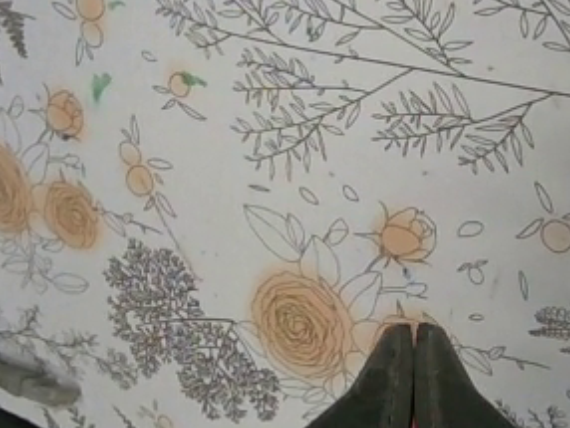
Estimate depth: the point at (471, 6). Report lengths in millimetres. 200 millimeters
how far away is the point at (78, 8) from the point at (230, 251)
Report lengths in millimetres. 96 millimeters
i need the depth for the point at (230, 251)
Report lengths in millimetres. 275 millimeters
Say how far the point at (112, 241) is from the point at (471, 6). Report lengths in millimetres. 168 millimeters
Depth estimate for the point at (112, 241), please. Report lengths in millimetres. 309 millimeters
